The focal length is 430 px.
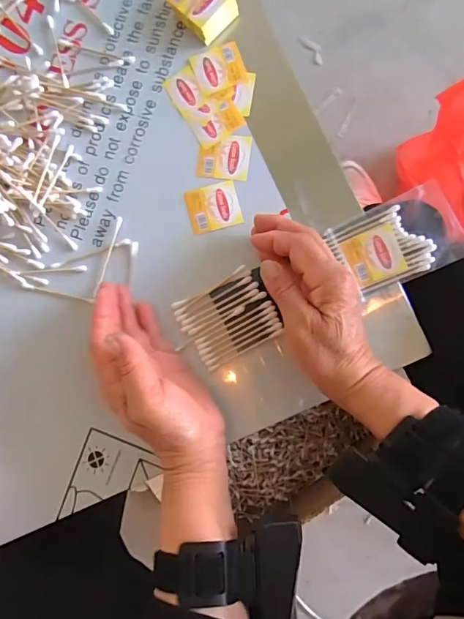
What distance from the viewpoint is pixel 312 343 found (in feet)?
0.958

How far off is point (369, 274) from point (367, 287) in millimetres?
11

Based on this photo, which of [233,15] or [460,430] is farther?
[233,15]

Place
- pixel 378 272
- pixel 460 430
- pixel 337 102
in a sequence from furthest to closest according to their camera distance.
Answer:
pixel 337 102 > pixel 378 272 > pixel 460 430

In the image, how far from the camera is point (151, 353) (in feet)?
1.162

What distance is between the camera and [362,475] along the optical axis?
302mm

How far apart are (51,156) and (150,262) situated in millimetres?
131

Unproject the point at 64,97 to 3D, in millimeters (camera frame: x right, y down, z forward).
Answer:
(-151, -190, 390)

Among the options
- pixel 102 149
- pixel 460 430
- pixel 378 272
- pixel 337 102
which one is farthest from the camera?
pixel 337 102

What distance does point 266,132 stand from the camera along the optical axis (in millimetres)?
377

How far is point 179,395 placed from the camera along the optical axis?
0.993 feet

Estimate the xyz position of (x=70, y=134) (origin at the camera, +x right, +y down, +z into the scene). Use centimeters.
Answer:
(-14.5, -15.7, 39.0)

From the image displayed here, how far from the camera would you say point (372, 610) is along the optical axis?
0.378 m

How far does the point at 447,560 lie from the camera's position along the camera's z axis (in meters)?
0.344

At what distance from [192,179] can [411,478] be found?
0.943ft

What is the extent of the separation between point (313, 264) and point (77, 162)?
0.777ft

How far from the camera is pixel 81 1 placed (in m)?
0.397

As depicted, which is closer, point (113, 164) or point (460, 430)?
point (460, 430)

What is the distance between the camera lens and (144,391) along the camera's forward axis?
0.946ft

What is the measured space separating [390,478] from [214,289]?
0.196m

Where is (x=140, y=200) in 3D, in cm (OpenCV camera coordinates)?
(-8.1, -9.7, 38.5)

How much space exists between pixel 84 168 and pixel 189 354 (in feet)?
0.630
